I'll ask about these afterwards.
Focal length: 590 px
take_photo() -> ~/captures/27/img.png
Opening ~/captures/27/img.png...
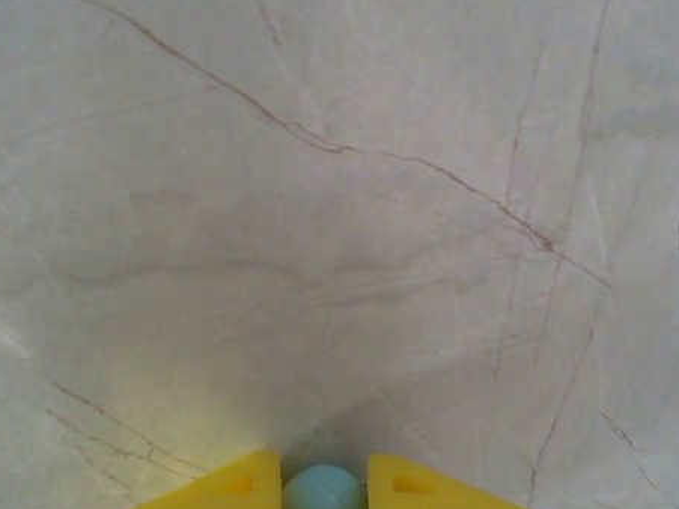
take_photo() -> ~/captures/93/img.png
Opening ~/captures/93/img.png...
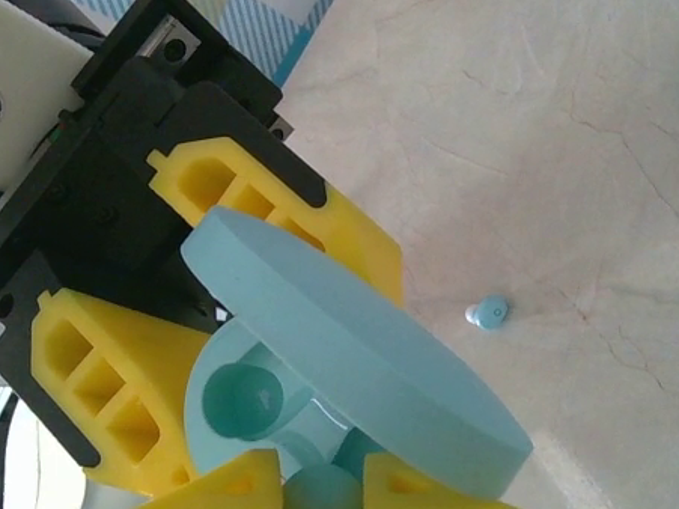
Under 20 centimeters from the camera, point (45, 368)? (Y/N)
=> Y.
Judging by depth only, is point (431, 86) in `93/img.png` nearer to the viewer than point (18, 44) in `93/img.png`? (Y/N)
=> N.
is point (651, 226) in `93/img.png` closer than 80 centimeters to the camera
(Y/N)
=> Y.
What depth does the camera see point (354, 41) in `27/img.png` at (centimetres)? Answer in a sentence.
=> It's about 7.6 centimeters away.
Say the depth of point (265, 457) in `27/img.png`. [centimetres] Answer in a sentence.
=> It's about 8.7 centimeters away.
